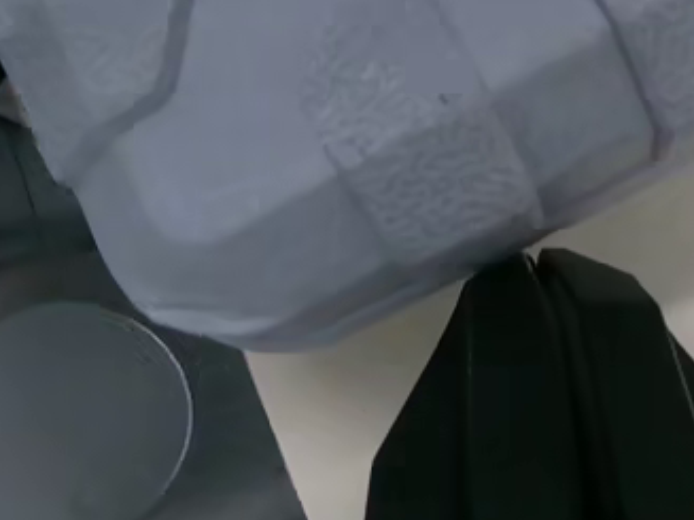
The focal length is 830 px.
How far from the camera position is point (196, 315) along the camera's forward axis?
0.07m

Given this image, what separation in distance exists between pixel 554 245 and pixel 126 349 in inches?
5.74

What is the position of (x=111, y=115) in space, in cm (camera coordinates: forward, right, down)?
(6.8, -1.8, -1.2)

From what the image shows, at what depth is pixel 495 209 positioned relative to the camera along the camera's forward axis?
0.218 ft

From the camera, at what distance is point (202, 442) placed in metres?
0.23

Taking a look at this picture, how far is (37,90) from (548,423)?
0.05 m

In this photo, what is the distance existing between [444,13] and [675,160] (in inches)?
1.05

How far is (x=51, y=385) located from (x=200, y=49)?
16.5 centimetres

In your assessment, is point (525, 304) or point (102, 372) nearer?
point (525, 304)

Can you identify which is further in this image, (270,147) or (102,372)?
(102,372)

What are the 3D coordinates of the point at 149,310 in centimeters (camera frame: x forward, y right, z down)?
(7.5, -1.7, 0.4)

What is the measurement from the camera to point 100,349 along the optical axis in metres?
0.22

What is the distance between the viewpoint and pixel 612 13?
59 mm

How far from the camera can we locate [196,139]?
67mm

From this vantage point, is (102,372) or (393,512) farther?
(102,372)

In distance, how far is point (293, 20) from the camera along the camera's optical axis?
64 millimetres

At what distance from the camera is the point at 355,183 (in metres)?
0.06

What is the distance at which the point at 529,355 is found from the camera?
6.7 centimetres

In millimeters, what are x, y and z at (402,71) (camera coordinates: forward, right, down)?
(62, 4, -14)
